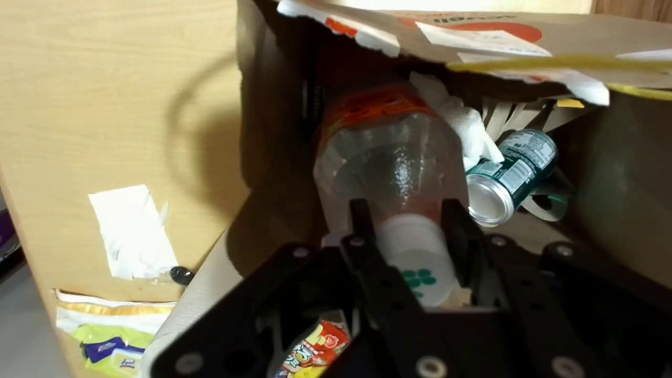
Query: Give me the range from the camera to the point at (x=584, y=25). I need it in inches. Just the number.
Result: 14.2
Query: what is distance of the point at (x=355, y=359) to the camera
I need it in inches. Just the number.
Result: 3.2
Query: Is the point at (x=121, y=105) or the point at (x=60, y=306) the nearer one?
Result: point at (x=121, y=105)
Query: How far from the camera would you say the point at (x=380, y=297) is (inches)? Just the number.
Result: 3.6
